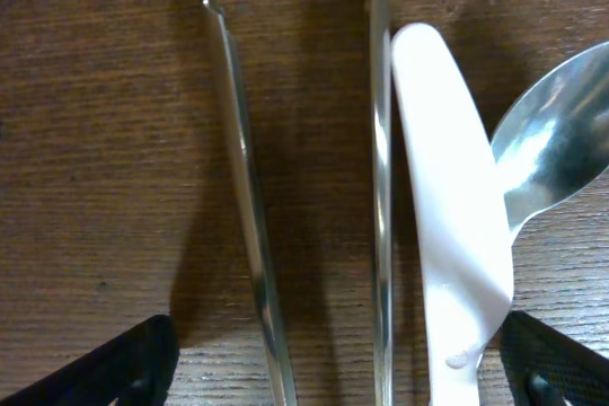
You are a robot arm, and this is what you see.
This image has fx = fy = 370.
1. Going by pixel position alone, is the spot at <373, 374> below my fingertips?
Yes.
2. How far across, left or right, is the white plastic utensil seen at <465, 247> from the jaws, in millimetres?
Probably 30 mm right.
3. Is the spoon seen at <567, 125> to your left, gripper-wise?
No.
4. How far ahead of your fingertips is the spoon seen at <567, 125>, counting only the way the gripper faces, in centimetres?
0.8 cm or so.
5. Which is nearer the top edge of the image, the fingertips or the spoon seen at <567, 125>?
The spoon seen at <567, 125> is closer to the top edge than the fingertips.
